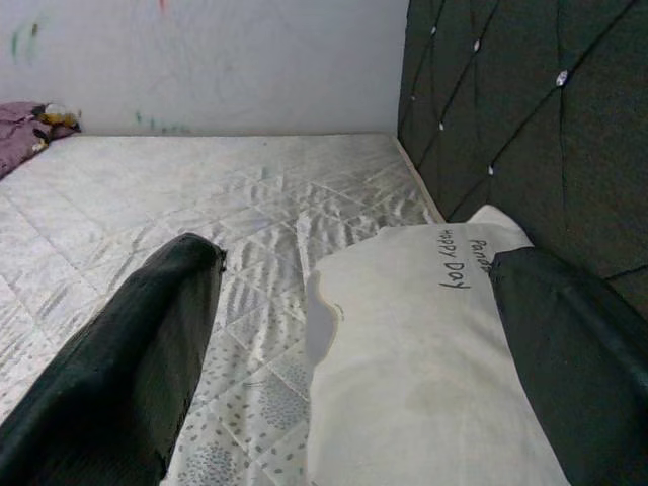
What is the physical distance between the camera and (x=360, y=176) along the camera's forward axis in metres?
1.092

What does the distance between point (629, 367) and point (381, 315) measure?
395mm

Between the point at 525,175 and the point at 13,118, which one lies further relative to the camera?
the point at 13,118

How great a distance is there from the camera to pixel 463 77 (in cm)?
78.7

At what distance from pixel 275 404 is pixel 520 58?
0.586m

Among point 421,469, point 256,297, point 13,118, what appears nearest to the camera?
point 421,469

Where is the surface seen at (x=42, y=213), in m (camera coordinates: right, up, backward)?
(-0.648, 0.063, -0.935)

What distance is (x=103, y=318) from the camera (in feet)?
0.207

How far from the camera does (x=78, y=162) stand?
1175mm

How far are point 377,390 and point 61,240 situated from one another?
2.518ft

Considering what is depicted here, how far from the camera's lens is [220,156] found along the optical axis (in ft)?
3.970

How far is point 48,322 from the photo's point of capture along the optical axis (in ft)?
2.131

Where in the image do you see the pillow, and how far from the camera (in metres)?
(425,345), 0.395 metres

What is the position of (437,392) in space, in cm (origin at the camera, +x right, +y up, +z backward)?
(9.7, -13.1, -35.3)

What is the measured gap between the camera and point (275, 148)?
1260mm

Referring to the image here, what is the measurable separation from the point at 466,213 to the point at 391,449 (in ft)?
1.805

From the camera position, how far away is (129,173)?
111.0cm
